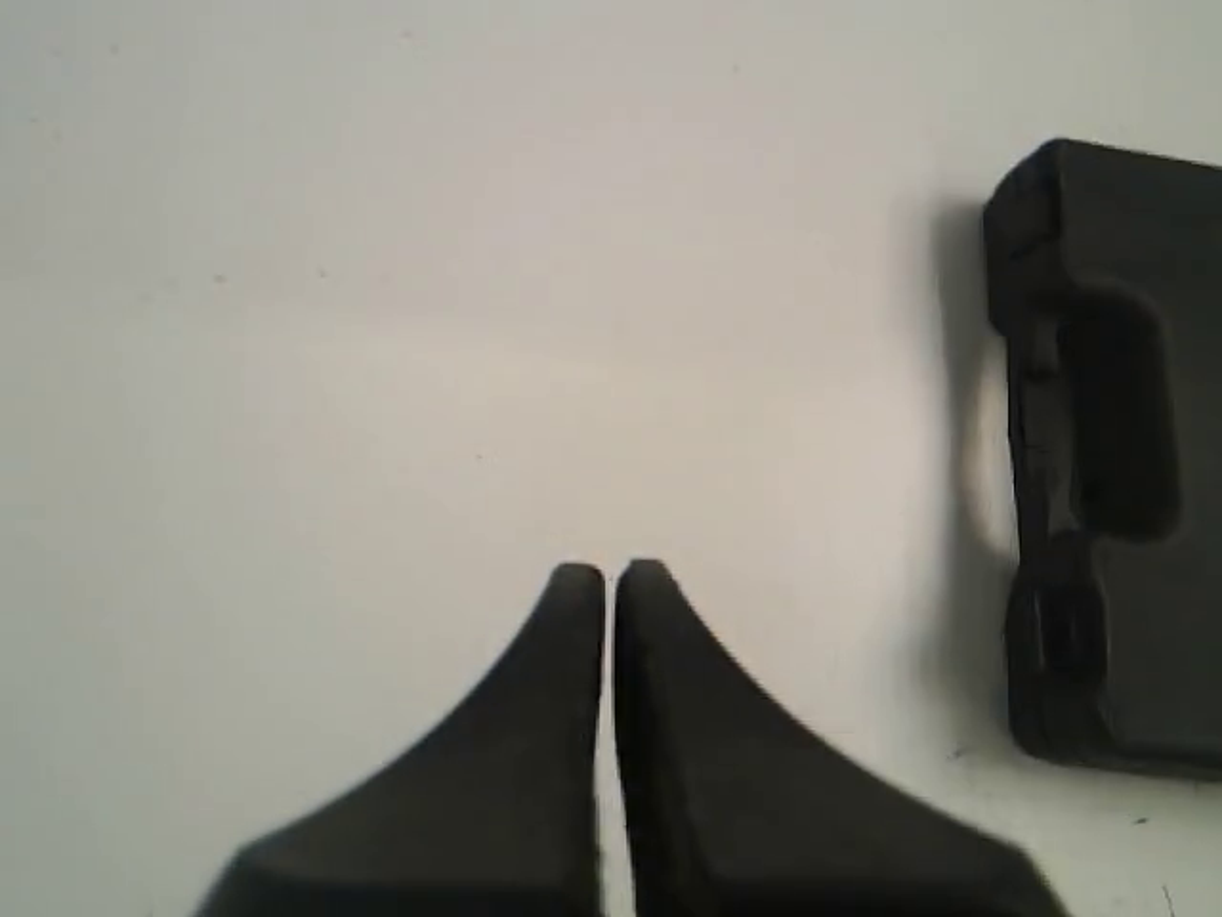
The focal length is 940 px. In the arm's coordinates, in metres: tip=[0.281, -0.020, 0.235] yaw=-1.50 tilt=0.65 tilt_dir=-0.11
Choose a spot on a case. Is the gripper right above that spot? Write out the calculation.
Case: at (1108, 459)
Where the gripper would land: (518, 682)
Error right in the picture ≈ 0.237 m
Error up in the picture ≈ 0.089 m
Picture right, in the arm's axes = (cos(yaw), sin(yaw)) = (cos(-1.50), sin(-1.50)) = (0.071, -0.997)
Picture up, in the arm's axes = (-sin(yaw), cos(yaw)) = (0.997, 0.071)
Move = error right × picture right + error up × picture up = 0.237 × (0.071, -0.997) + 0.089 × (0.997, 0.071) = (0.106, -0.230) m
Target = tip + move = (0.281, -0.020) + (0.106, -0.230) = (0.387, -0.250) m
Distance to move = √(0.106² + (-0.230)²) = 0.253 m
Lined up (within 0.02 m)? 0.253 ≥ 0.02, so no
